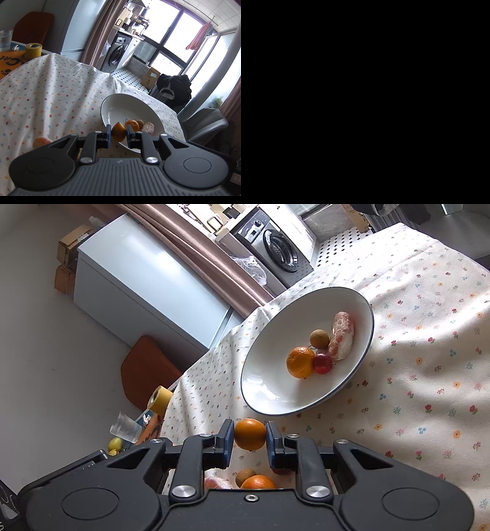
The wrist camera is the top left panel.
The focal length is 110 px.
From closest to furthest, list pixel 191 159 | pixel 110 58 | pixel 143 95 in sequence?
pixel 191 159 < pixel 143 95 < pixel 110 58

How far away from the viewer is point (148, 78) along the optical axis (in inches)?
94.07

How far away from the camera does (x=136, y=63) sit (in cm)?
268.4

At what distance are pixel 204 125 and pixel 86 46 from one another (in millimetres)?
1473

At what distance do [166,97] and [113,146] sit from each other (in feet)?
3.523

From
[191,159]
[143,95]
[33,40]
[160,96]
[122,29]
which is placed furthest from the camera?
[122,29]

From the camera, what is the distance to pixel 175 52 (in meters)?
2.257

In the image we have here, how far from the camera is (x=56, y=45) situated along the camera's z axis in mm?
772

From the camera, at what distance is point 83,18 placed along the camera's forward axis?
74.0 centimetres

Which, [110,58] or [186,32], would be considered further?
[186,32]

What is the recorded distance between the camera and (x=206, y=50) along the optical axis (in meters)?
1.472

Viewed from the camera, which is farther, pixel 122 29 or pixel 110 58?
pixel 110 58

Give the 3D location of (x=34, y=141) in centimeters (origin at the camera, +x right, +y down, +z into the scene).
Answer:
(-15.4, 7.5, 15.2)

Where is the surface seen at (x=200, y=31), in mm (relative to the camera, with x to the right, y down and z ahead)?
(1523, -1311, 1381)

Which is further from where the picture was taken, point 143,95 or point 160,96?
point 160,96

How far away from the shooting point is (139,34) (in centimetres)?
224.1

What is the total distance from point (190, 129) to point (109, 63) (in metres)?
1.543

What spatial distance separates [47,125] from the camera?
20.1cm

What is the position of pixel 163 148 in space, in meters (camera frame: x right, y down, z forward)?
(0.036, 0.039, 0.080)

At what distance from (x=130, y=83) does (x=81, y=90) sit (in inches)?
79.79

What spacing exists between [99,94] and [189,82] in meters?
1.133

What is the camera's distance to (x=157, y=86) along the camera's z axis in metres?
1.198

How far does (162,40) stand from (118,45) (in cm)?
136.2
